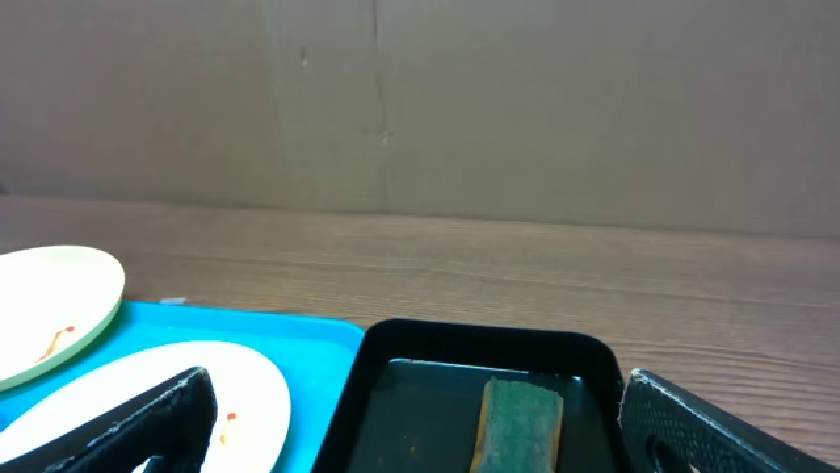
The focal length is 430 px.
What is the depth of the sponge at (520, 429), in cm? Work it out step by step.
Actual span: about 4.9 cm
Endpoints: (480, 424), (559, 435)
Span in pixels = sqrt((559 - 480)^2 + (435 - 424)^2) = 80 px
Distance = focal length * actual span / span in pixels = 430 * 4.9 / 80 = 26.3 cm
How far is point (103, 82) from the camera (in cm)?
63.8
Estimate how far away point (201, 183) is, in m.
0.691
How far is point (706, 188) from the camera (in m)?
0.558
